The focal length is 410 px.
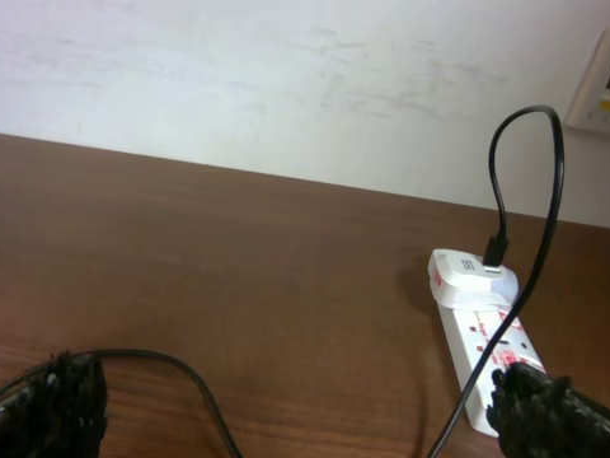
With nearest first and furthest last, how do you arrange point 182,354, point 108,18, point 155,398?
1. point 155,398
2. point 182,354
3. point 108,18

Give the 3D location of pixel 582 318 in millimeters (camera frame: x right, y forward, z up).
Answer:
(284, 418, -92)

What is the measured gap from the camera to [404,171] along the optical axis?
0.61m

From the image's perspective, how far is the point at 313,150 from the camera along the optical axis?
60.6 cm

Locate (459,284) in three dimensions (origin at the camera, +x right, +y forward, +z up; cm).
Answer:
(13.1, 34.8, -4.7)

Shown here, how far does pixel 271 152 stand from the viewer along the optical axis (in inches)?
24.06

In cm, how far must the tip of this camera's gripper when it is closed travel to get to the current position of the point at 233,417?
20.2

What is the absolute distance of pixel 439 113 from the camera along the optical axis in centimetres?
56.8

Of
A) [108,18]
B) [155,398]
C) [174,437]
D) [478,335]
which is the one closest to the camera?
[174,437]

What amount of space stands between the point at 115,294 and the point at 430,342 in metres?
0.28

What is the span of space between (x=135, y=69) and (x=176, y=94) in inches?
2.46

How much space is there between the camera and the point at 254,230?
47.9cm

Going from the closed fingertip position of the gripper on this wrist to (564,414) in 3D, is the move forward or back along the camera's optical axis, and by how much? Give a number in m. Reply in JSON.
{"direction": "back", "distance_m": 0.023}

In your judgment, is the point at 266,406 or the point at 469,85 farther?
the point at 469,85

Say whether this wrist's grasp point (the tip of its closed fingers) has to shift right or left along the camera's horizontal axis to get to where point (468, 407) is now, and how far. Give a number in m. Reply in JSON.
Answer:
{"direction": "right", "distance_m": 0.119}

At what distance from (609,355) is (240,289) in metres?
0.34

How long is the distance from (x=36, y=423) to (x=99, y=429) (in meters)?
0.03

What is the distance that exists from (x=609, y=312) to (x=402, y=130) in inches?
13.01

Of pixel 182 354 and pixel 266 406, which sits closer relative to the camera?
pixel 266 406

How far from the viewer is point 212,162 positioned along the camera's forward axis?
24.63 inches

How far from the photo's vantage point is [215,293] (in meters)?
0.38

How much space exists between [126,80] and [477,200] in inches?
21.27

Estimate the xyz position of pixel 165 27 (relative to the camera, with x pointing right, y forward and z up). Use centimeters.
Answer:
(-18.2, 53.7, 26.4)

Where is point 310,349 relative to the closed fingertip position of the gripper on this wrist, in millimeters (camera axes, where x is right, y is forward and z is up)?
(5, 237, -62)

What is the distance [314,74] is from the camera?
55.4cm

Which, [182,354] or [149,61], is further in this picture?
[149,61]

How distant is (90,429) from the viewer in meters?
0.09
